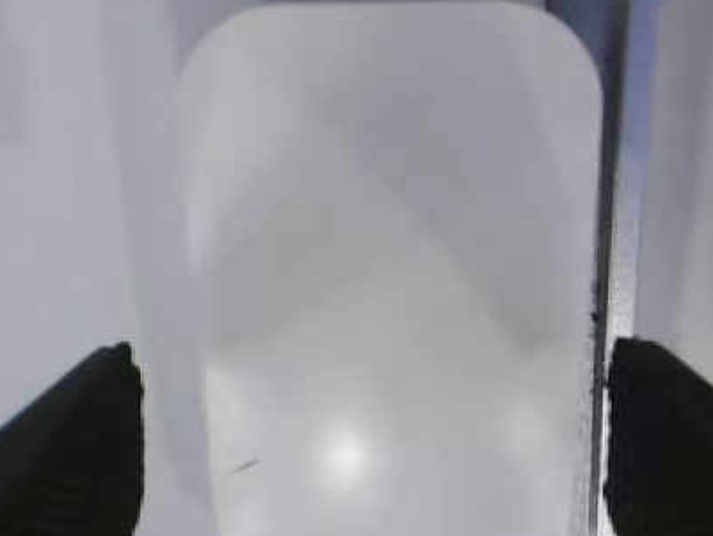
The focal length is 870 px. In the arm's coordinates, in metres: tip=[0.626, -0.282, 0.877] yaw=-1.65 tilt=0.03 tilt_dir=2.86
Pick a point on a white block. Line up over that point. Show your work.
White block: pixel (386, 339)
Going straight down, the gripper lands at: (372, 351)
Error right in the picture ≈ 0.002 m
Error up in the picture ≈ 0.002 m
Picture right, in the arm's axes = (cos(yaw), sin(yaw)) = (cos(-1.65), sin(-1.65)) = (-0.079, -0.997)
Picture up, in the arm's axes = (-sin(yaw), cos(yaw)) = (0.997, -0.079)
Move = error right · picture right + error up · picture up = 0.002 · (-0.079, -0.997) + 0.002 · (0.997, -0.079) = (0.002, -0.002) m
New position = tip + move = (0.626, -0.282) + (0.002, -0.002) = (0.628, -0.284) m
Length of the move = √(0.002² + (-0.002)²) = 0.003 m
Lined up to begin with (within 0.02 m)? 0.003 < 0.02, so yes
